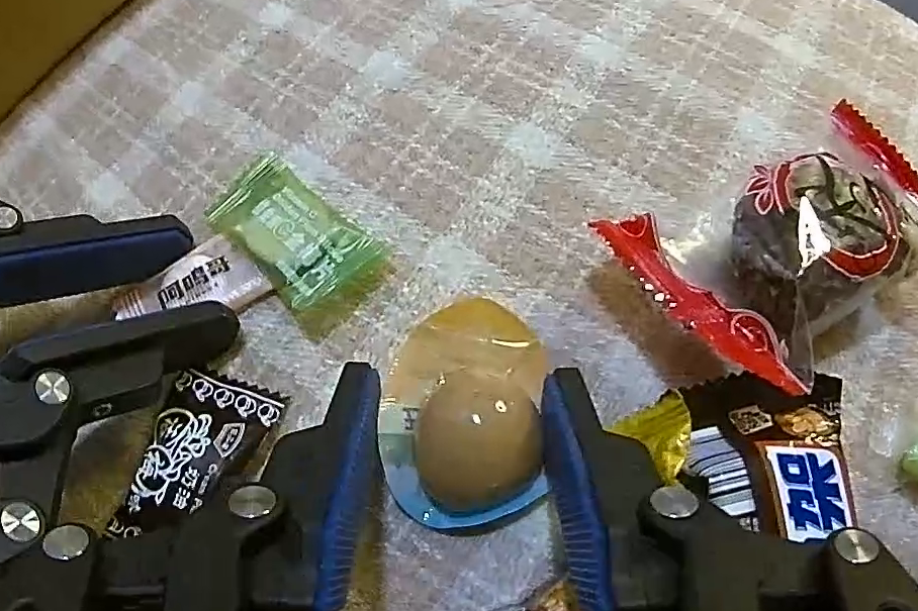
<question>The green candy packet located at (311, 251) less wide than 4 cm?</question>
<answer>yes</answer>
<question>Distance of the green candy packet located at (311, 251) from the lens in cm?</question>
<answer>approximately 14 cm</answer>
